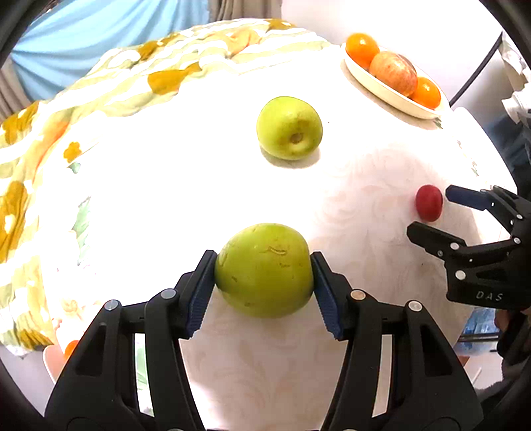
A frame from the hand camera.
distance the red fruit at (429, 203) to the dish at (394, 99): 0.142 m
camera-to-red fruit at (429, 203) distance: 0.139 m
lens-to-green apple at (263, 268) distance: 0.086 m
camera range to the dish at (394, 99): 0.193 m
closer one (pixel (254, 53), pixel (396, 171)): Pixel (396, 171)
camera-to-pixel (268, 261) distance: 0.087 m
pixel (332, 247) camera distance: 0.142 m
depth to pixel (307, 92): 0.217 m
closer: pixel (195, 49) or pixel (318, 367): Pixel (318, 367)
